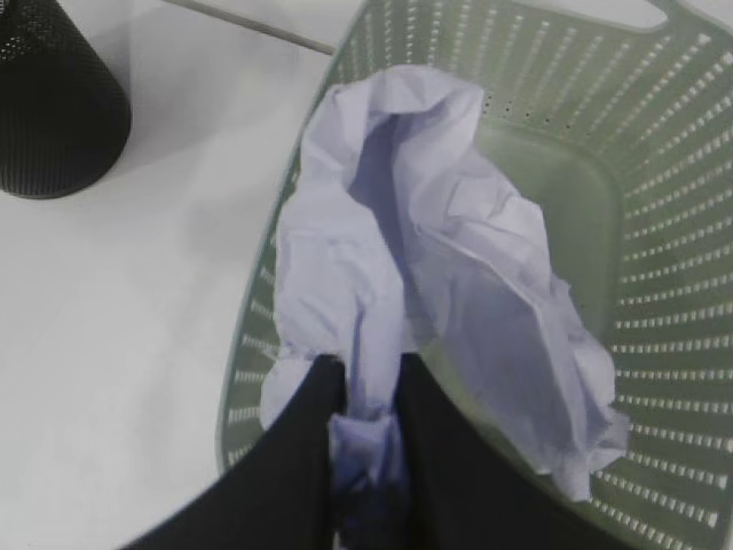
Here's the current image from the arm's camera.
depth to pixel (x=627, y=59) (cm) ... 22.9
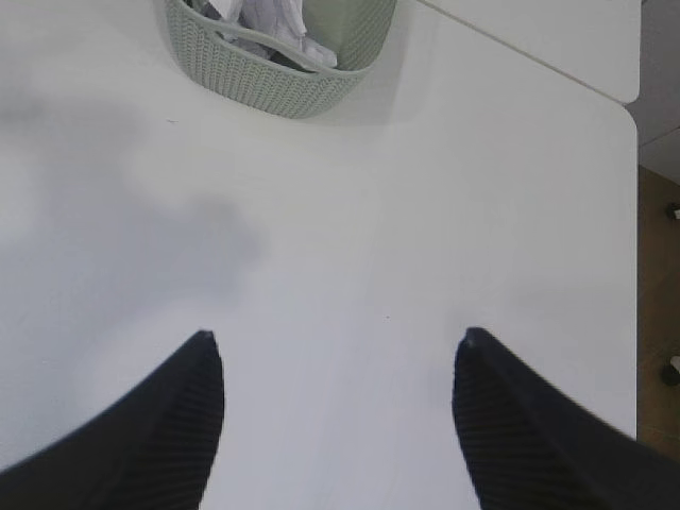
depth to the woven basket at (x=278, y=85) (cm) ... 36.5
